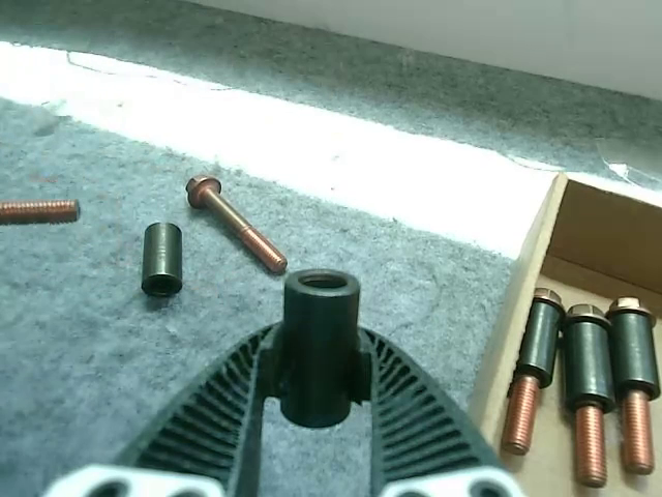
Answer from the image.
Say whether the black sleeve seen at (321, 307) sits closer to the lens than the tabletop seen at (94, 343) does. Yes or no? yes
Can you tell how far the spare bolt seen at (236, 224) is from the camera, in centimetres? 24.7
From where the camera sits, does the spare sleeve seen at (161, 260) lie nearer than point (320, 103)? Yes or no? yes
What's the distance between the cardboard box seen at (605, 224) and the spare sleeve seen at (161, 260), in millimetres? 213
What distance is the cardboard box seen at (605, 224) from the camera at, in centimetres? 22.7
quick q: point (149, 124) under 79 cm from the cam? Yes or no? yes
